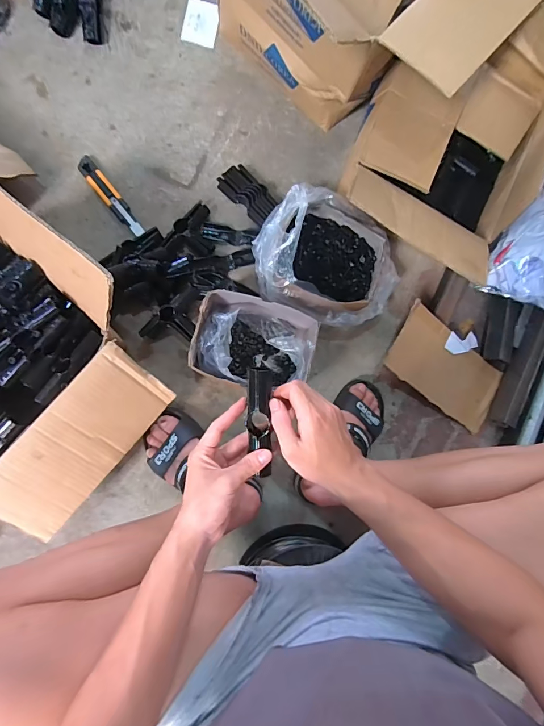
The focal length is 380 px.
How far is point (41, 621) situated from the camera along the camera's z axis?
1.249 feet

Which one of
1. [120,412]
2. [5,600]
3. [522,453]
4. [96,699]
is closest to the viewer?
[96,699]

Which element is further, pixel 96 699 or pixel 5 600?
pixel 5 600

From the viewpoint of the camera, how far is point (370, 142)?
659mm

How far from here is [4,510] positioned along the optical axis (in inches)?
21.86

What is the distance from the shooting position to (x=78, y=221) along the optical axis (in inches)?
28.17

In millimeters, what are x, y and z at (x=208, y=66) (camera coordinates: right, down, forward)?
(-129, -605, 772)

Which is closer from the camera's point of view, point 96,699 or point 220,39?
point 96,699

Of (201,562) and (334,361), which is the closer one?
(201,562)

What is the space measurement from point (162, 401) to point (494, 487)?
1.629 feet

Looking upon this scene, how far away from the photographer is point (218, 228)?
73.9cm

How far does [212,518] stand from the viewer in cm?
41.2

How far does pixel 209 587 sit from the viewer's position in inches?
19.50

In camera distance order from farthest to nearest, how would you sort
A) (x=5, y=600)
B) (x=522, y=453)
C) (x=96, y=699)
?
(x=522, y=453) > (x=5, y=600) > (x=96, y=699)

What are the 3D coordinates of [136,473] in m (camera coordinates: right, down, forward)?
(-0.250, 0.203, 0.697)

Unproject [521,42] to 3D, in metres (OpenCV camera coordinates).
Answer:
(0.433, -0.558, 0.659)

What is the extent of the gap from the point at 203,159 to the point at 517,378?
77.9cm

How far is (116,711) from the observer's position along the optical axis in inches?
13.24

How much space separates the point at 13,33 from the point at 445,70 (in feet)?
2.58

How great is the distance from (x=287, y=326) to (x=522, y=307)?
49.3 cm

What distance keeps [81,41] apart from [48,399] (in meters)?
0.70

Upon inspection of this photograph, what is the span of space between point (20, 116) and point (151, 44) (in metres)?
0.30

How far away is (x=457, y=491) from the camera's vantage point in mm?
511
